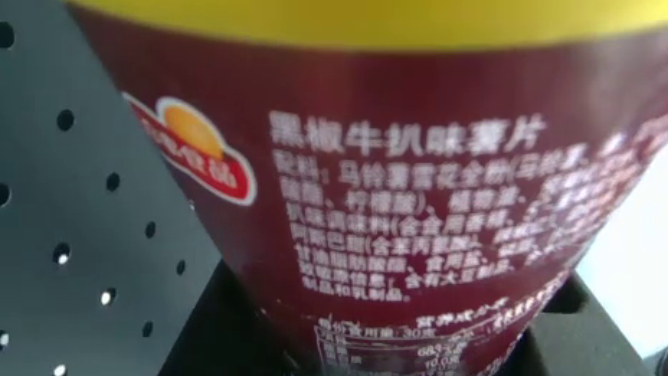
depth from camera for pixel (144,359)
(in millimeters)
153
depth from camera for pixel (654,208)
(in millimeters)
273
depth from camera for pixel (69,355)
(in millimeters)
124
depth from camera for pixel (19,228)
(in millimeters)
106
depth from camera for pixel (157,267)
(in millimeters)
154
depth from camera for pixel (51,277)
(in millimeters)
116
